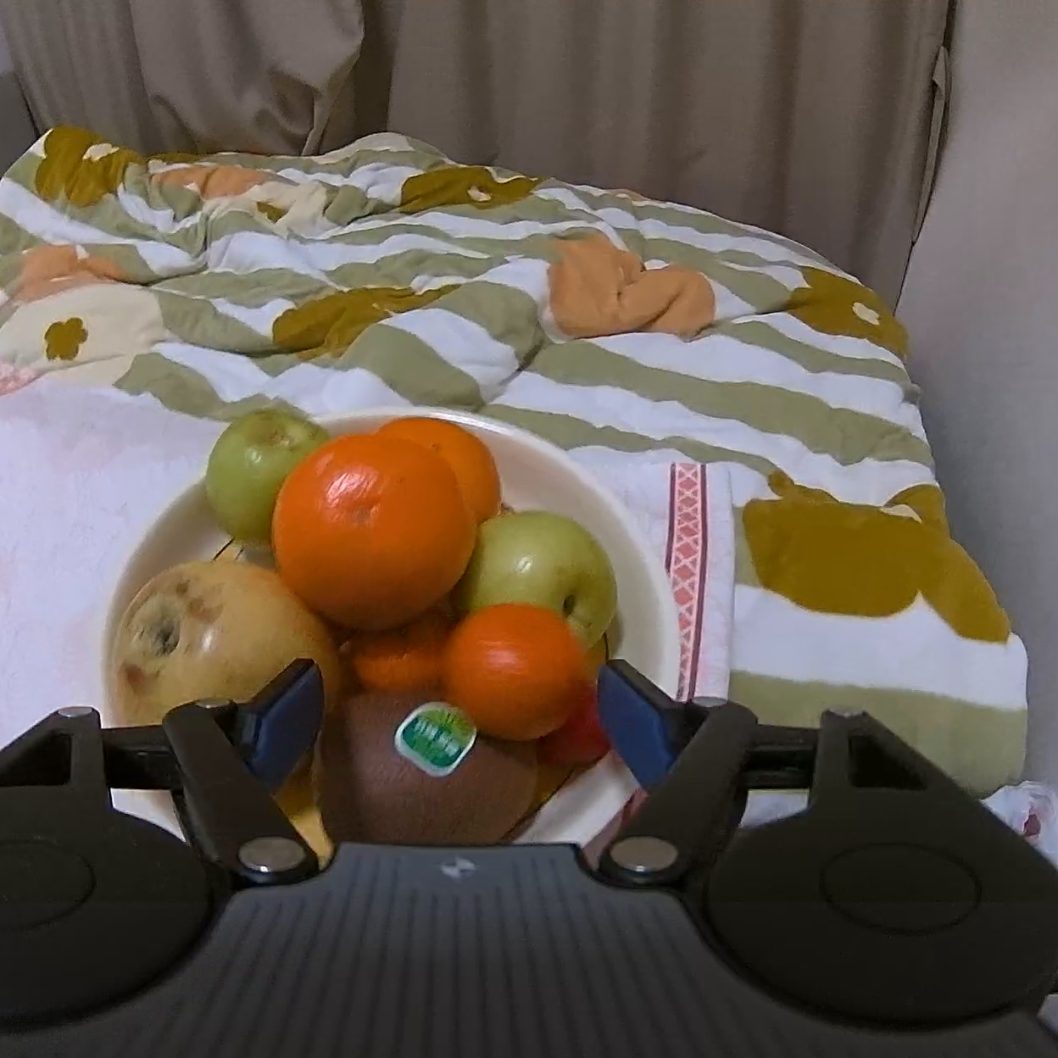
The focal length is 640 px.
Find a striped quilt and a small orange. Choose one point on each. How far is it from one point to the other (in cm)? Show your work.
Striped quilt: pixel (627, 326), depth ≈ 70.4 cm
Small orange: pixel (515, 667), depth ≈ 15.7 cm
Offset in the image plane ≈ 32.7 cm
Depth offset = 70.4 − 15.7 = 54.7 cm
Total distance = √(offset in the image plane² + depth offset²) = √(32.7² + 54.7²) = 63.7 cm
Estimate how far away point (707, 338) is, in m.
0.681
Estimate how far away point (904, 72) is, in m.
0.680
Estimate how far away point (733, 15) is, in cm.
77.3
